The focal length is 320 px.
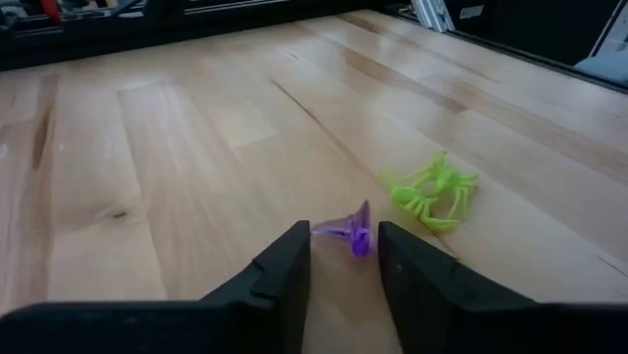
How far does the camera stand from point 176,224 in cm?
11.9

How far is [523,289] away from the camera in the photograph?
0.321ft

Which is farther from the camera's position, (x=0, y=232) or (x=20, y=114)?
(x=20, y=114)

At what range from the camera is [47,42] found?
23.9 centimetres

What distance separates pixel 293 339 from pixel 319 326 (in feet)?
0.062

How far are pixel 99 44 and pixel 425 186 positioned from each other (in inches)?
10.91

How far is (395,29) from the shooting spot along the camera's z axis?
0.303 metres

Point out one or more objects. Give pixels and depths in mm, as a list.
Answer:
- purple trinket (349, 232): 115 mm
- lime-green spider (444, 179): 127 mm
- bare wooden worktop (177, 147): 158 mm

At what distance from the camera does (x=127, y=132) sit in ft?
0.557

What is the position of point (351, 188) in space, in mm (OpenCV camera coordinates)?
(15, 3, 134)

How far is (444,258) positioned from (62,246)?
127mm

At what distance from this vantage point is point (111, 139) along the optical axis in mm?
165

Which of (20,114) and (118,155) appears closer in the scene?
(118,155)

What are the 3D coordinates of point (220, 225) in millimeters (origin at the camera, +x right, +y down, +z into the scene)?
(-36, 17, 119)

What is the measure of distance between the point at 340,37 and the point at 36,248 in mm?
262

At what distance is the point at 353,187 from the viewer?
0.134 m

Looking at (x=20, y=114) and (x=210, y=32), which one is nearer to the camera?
(x=20, y=114)

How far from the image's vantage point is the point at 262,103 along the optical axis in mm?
192
